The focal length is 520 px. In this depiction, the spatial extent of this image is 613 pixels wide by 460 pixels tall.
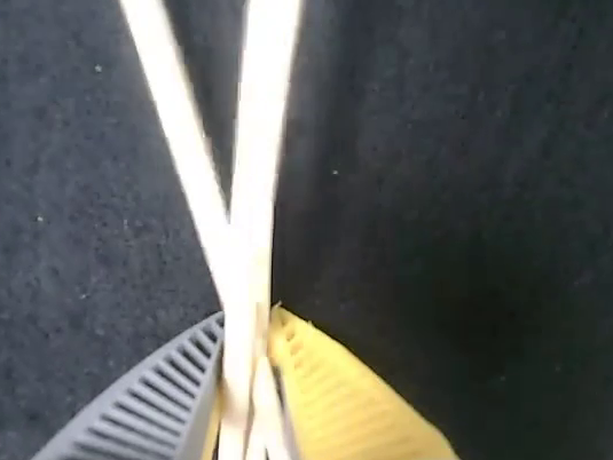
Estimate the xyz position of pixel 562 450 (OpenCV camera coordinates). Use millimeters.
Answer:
(62, 54, 130)

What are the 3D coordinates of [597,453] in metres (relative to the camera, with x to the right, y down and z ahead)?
(0.071, 0.055, 0.131)

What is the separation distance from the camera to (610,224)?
0.363ft

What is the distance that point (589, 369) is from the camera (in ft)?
0.404

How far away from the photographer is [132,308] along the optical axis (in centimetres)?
11.1

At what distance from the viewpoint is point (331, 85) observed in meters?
0.100

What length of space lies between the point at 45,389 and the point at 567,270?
0.390ft

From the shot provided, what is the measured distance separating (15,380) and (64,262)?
0.032m

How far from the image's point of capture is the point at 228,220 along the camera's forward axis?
107 millimetres

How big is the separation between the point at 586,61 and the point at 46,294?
11.7 cm

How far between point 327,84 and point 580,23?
1.84 inches

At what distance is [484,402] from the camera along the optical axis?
12.4 cm

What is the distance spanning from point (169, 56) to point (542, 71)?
70 mm

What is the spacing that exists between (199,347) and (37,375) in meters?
0.039

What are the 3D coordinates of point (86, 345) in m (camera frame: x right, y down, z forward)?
(-0.049, 0.026, 0.113)

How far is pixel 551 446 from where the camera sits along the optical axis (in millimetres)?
129

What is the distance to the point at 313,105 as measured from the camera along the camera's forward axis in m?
0.101

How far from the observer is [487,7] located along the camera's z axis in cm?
9.7
